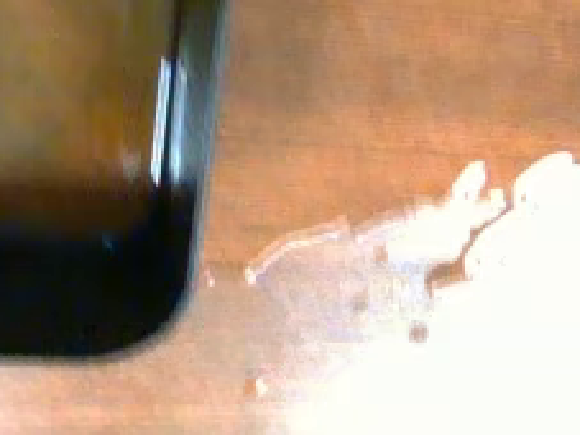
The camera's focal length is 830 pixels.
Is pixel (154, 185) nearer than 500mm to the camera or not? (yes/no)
yes
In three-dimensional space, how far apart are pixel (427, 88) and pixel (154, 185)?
~77mm
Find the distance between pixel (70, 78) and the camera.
~201mm
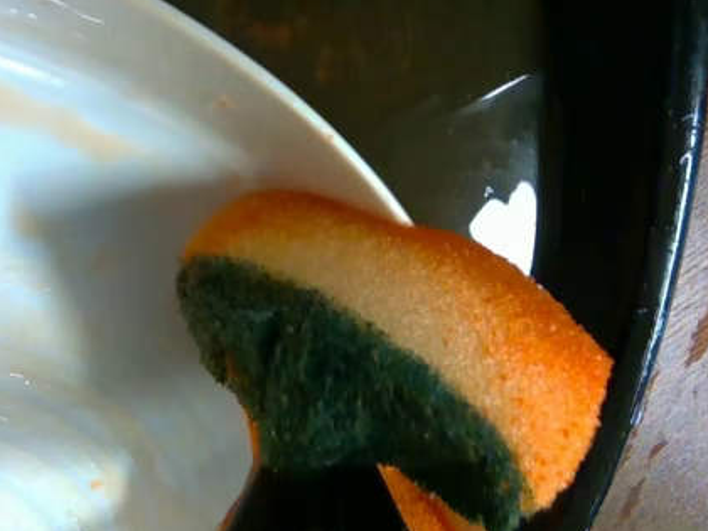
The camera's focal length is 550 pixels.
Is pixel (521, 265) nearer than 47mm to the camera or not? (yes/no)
no
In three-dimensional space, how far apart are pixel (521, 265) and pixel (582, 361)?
~45mm
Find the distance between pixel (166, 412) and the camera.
~85mm
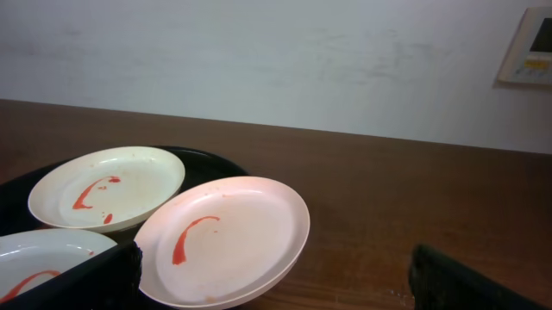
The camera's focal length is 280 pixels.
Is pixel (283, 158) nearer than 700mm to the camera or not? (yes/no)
yes
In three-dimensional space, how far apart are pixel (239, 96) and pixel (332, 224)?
~366mm
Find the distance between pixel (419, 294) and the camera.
~88mm
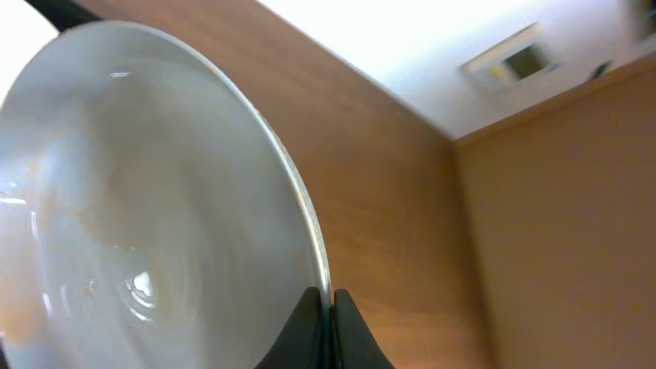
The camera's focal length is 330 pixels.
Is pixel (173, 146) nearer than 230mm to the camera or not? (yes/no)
yes
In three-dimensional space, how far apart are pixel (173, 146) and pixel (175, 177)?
~13mm
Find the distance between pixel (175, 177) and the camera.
~132mm
